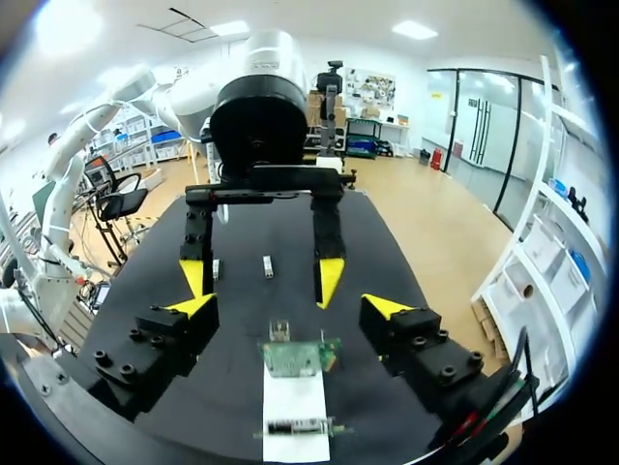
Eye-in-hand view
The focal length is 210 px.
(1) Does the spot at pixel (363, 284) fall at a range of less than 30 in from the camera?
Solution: Yes.
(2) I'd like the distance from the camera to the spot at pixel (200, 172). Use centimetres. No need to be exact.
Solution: 283 cm.
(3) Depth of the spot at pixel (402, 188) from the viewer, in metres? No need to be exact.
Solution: 2.51 m.
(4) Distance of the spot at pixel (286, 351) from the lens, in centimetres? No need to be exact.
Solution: 14 cm.
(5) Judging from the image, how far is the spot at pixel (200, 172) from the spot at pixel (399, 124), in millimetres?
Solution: 4025 mm.
